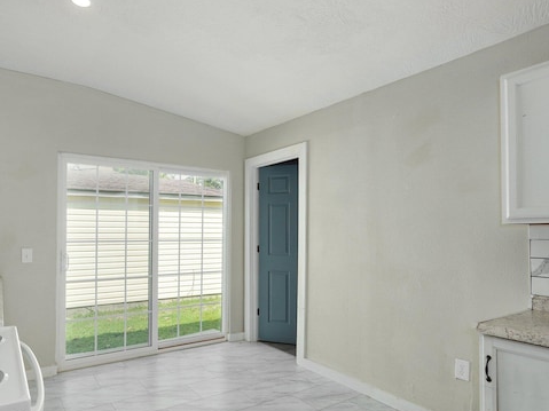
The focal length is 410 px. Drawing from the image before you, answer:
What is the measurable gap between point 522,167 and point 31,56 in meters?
3.36

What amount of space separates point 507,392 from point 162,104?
350cm

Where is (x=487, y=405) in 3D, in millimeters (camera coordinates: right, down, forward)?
(934, 887, 1885)

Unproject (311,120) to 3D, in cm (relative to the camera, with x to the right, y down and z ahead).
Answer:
(33, -78, 385)

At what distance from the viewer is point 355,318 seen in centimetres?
335

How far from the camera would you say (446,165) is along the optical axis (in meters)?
2.77

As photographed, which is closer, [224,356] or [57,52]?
[57,52]

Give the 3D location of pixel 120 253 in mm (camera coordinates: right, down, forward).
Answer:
(-1494, 468, 3855)

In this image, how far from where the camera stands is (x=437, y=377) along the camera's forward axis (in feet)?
9.00

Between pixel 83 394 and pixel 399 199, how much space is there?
2.78 meters

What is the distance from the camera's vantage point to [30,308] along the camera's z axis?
330 cm

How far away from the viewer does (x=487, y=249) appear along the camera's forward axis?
253cm

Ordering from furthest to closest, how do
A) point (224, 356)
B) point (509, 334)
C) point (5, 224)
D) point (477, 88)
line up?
point (224, 356) > point (5, 224) > point (477, 88) > point (509, 334)

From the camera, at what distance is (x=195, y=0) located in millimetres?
2298

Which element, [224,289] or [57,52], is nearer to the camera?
[57,52]

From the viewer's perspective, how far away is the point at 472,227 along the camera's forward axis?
261 cm

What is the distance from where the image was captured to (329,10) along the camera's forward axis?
233cm

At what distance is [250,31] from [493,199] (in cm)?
178

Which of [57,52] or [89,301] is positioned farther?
[89,301]

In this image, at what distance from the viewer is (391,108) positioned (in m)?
3.13

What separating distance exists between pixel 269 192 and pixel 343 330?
1829mm

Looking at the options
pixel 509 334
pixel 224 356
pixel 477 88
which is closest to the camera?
pixel 509 334

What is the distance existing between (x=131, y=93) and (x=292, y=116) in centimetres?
154
